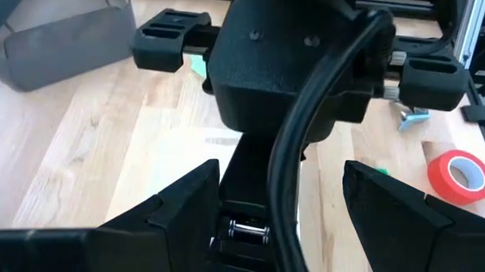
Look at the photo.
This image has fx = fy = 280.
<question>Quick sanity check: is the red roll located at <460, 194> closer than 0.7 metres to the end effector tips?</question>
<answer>Yes.</answer>
